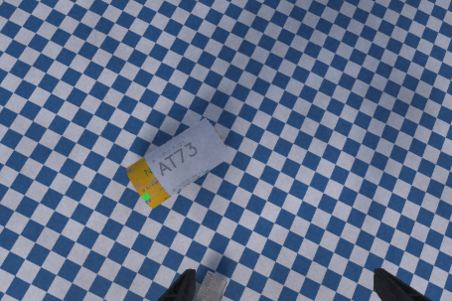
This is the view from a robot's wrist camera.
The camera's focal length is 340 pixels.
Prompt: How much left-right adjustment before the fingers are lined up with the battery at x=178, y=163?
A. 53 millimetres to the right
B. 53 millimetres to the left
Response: B

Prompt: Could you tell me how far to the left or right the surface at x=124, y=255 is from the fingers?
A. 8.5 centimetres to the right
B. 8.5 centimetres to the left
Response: B

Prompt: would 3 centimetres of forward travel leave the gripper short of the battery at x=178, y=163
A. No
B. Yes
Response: A

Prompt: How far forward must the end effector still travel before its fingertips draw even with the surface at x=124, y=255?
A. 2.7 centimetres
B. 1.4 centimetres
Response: A

